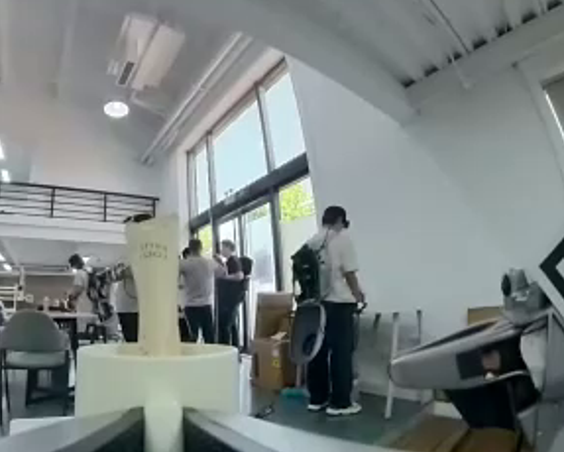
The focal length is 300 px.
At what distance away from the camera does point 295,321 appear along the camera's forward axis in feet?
7.841

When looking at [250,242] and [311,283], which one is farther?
[250,242]

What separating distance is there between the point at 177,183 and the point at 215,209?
5.275 ft

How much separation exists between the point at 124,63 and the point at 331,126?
353.5cm

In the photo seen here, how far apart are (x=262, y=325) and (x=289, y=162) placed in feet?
8.010

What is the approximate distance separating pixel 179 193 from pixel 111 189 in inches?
74.35

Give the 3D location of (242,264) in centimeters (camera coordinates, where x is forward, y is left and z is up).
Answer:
(404.5, 51.4, -51.4)

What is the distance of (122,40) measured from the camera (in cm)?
434.3

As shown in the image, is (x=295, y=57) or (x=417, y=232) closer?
(x=295, y=57)

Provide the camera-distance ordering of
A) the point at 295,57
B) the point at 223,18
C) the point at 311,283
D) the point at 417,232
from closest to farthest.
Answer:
1. the point at 223,18
2. the point at 295,57
3. the point at 311,283
4. the point at 417,232

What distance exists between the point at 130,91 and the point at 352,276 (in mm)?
6123

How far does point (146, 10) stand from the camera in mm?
4539

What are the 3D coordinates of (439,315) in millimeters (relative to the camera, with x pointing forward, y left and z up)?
(2604, -1397, -718)

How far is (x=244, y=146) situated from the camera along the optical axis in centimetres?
547.7

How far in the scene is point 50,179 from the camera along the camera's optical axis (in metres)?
5.596

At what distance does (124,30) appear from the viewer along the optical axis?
13.609 ft

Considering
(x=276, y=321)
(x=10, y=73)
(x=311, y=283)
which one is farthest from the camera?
(x=10, y=73)

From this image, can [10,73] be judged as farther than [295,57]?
Yes

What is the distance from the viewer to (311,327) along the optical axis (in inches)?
90.17

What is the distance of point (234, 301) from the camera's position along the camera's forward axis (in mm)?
3927

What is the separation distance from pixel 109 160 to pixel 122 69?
10.201 ft

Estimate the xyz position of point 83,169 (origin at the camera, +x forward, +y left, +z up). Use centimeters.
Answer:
(621.3, 471.3, 155.7)

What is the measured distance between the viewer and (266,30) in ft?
5.838
